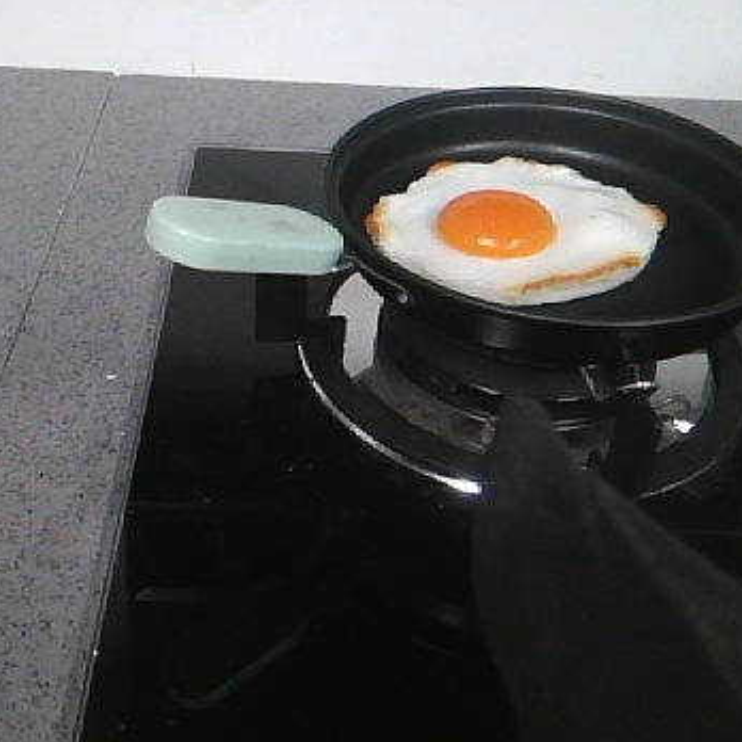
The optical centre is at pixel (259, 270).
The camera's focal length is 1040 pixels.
camera frame is x right, y down, z forward. where is the fried egg, in cm? Answer: (8.9, -1.4, 37.9)
In the camera's frame, with x right, y down, z forward, what is the (x, y, z) position of the pale green handle in cm? Answer: (-1.5, -1.1, 29.9)
